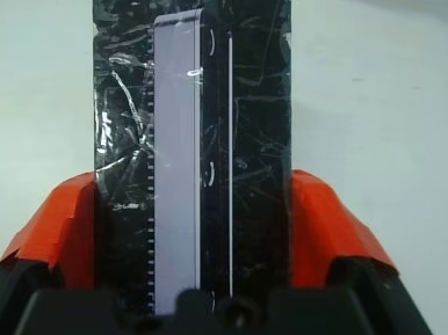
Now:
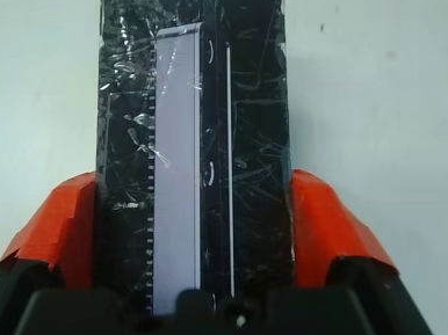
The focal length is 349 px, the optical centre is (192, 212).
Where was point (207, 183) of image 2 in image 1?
moved
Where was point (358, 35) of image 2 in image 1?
[331, 58]
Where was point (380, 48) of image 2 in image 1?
[346, 70]
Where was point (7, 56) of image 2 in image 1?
[49, 14]
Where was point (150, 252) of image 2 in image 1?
moved
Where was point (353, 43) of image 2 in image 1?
[327, 63]
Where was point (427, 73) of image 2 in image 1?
[379, 93]
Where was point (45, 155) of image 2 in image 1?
[71, 94]
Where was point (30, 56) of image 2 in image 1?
[69, 19]
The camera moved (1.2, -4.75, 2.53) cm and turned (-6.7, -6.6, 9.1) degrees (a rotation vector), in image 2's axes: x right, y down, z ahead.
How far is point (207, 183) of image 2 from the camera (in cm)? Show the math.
Same point in image 1: it moved, so can't triangulate
Depth ≈ 10.8 cm
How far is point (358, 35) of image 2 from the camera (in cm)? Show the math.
Same point in image 1: (331, 58)
Lens distortion: small
Without the rotation = (331, 58) rotated by (6.7, 6.6, -9.1) degrees = (358, -30)
Shift in y = -30 - 35 = -65 px
Pixels from centre = -30 - 212 = -242 px
Depth = (focal length × move down - pixels from centre × move ahead) / shift = (349 × (-4.75) - (-242) × 2.53) / (-65) = (-1657.75 - (-612.26)) / (-65) = -1045.49 / (-65) = 16.1 cm
